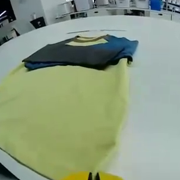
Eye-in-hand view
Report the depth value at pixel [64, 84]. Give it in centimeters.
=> approx. 22.3 centimeters
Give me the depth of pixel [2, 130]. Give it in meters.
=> approx. 0.166 meters
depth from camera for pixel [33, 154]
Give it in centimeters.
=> approx. 12.7 centimeters
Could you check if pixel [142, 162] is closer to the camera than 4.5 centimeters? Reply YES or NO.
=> NO
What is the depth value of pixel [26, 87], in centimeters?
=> approx. 24.7 centimeters
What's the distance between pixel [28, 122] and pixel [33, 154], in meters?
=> approx. 0.056 meters
